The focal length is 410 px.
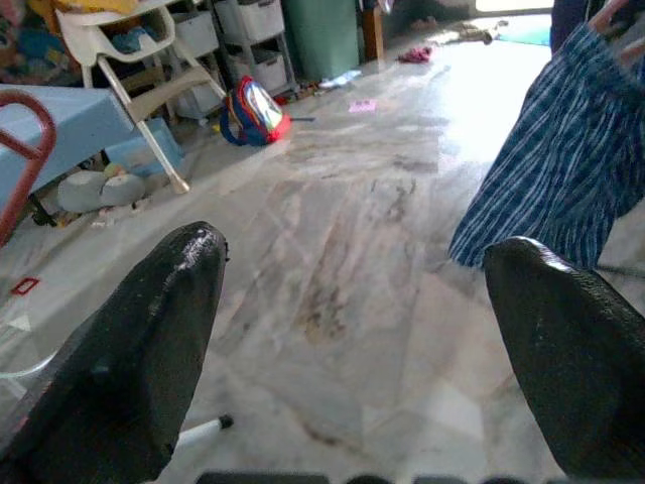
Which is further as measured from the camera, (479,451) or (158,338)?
(479,451)

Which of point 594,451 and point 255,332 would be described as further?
point 255,332

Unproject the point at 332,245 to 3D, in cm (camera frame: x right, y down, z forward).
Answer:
(3.0, 2.1, 127.9)

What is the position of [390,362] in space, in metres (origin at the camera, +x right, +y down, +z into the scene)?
(0.157, 0.285, 0.944)

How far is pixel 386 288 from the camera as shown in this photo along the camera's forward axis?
1.107m

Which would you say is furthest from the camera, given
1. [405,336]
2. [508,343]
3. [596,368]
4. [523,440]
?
[405,336]

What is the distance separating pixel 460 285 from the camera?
107.1 centimetres

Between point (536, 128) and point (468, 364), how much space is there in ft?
2.035

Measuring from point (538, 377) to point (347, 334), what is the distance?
37.91 inches

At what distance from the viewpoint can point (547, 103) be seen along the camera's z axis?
1.397 ft

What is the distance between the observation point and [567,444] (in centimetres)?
7.3

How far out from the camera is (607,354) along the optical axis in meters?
0.062

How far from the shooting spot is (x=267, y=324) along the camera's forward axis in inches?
42.97

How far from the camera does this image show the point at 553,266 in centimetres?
7.8

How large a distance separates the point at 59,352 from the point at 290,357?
978 mm

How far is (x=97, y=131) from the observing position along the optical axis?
430 millimetres

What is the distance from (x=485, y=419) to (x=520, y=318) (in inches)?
33.73

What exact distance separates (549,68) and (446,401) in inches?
26.73

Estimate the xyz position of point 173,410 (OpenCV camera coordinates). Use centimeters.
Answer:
(-2.7, 3.1, 7.4)

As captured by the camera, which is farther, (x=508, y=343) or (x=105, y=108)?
(x=105, y=108)

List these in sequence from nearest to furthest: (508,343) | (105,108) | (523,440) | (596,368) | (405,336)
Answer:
(596,368) → (508,343) → (105,108) → (523,440) → (405,336)

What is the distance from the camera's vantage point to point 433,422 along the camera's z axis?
32.68 inches

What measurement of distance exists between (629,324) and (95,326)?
0.083 meters
